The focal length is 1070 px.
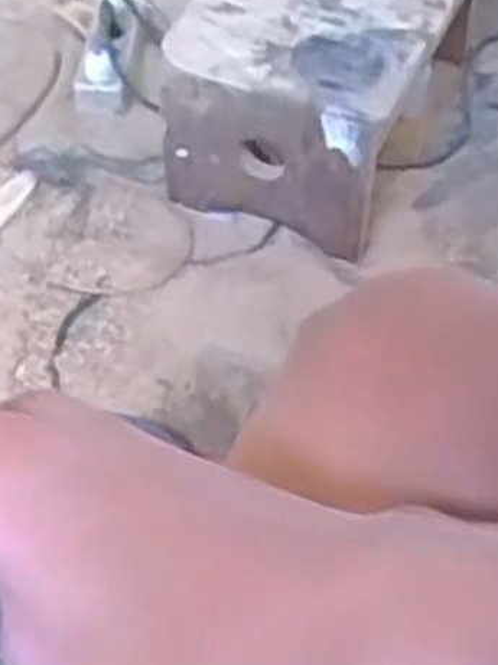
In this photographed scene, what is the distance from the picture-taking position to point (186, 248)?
111.7 cm

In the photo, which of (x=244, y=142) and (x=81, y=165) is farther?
(x=81, y=165)

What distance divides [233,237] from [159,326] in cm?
16.2

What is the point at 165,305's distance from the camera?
1044mm

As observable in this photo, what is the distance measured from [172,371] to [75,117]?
419 mm

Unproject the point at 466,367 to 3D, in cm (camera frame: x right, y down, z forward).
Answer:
(6.5, 1.0, 31.6)

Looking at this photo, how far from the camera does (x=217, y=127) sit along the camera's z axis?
106.1 cm

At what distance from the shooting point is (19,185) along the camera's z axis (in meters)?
1.16

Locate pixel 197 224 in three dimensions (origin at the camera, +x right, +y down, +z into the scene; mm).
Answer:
(-54, -114, 1149)

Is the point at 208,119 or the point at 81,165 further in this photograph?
the point at 81,165

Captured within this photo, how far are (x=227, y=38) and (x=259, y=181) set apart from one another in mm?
140

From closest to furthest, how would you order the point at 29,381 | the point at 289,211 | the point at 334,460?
the point at 334,460 < the point at 29,381 < the point at 289,211

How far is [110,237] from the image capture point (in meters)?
1.11

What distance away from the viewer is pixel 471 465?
0.32 m

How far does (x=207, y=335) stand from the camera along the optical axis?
3.378ft

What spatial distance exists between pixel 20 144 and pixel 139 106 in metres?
0.14

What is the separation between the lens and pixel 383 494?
332mm

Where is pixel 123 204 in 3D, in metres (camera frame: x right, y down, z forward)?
(-0.131, -0.134, 1.144)

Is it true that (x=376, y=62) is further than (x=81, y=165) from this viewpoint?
No

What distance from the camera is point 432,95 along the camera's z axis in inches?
47.80

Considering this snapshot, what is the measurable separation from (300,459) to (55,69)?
3.537 ft

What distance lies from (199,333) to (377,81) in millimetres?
285

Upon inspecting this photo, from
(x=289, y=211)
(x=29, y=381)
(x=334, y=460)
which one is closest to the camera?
(x=334, y=460)
